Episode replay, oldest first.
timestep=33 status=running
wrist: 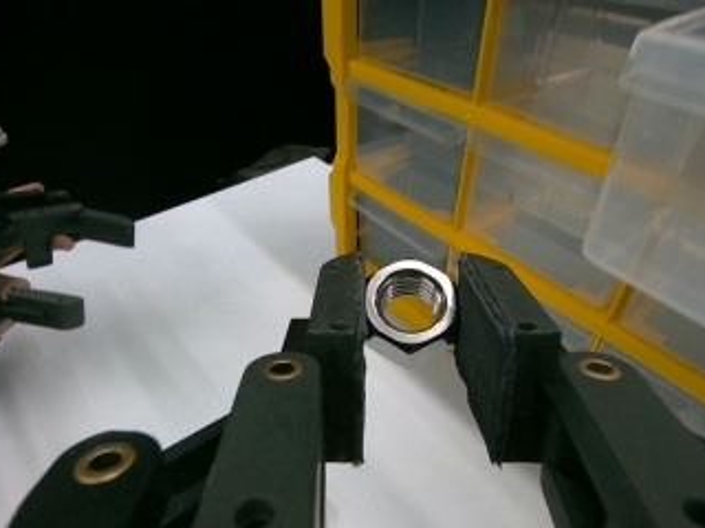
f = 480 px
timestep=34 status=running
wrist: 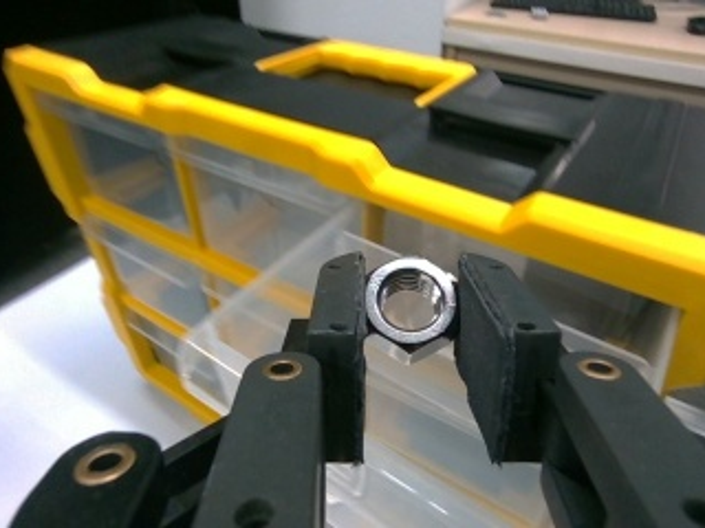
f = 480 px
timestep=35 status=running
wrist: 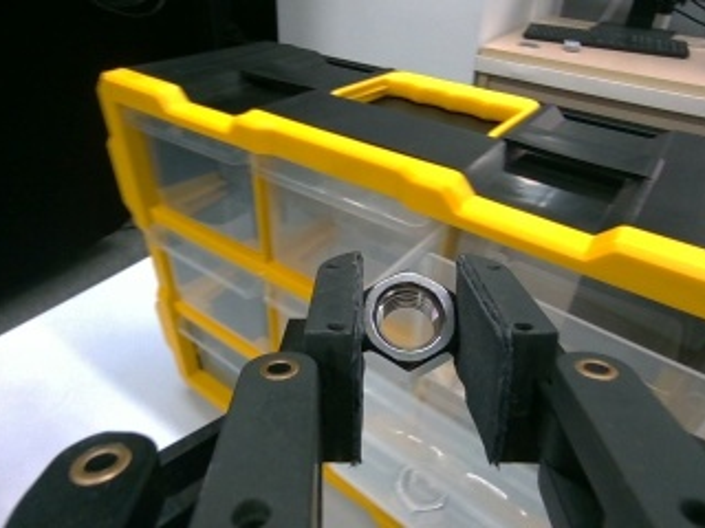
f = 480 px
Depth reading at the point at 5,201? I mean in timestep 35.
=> The camera is 129.8 centimetres from the point at 5,201.
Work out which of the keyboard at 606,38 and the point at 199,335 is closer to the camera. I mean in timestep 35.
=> The closer one is the point at 199,335.
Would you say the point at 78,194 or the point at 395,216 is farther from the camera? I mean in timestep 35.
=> The point at 78,194 is more distant.
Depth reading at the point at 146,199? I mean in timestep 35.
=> Approximately 36.9 centimetres.
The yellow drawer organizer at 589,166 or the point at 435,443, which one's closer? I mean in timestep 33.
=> The nearer one is the yellow drawer organizer at 589,166.
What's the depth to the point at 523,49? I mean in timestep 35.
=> Roughly 125.7 centimetres.
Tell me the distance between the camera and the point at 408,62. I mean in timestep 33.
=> That's 32.9 centimetres.
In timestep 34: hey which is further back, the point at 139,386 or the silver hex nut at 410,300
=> The point at 139,386, it's more distant.
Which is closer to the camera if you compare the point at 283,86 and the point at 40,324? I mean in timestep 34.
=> The point at 283,86 is nearer the lens.
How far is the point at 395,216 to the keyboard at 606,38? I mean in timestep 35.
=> Looks like 142.9 centimetres.
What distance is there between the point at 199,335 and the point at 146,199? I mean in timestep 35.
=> About 12.7 centimetres, straight-line.
